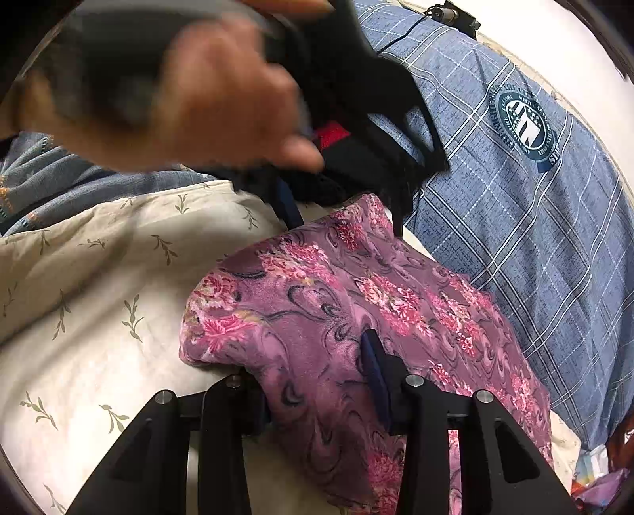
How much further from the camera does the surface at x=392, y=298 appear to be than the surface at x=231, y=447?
0.116 meters
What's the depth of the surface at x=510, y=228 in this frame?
0.251 meters
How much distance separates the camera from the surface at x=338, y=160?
0.265 meters
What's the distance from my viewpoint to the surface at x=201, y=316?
0.088 meters
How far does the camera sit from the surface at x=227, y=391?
0.069 meters
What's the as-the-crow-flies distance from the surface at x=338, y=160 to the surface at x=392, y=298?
0.182 meters
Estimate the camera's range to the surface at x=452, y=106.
0.257 meters
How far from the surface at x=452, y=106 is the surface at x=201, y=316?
0.388 meters
